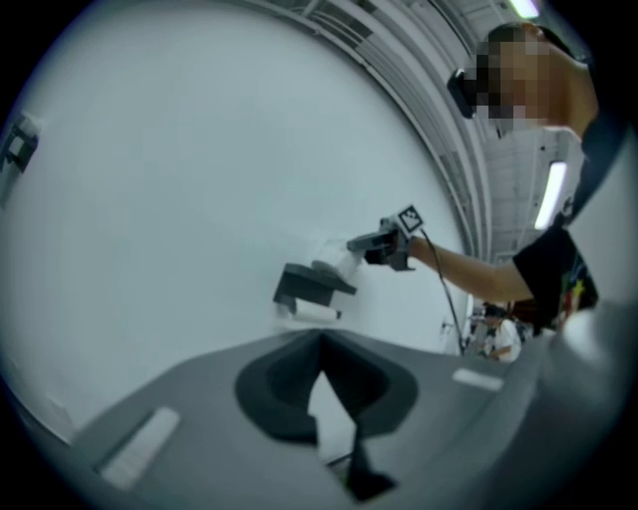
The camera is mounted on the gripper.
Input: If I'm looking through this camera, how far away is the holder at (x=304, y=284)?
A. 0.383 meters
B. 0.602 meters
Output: A. 0.383 meters
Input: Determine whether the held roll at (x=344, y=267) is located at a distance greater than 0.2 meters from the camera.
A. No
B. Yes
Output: B. Yes
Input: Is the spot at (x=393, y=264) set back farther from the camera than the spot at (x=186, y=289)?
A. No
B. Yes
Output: B. Yes
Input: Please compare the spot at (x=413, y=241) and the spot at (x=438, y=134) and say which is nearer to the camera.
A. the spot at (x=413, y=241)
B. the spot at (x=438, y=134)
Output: A. the spot at (x=413, y=241)
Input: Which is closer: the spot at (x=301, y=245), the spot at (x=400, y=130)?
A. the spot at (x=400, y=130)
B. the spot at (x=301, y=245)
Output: B. the spot at (x=301, y=245)
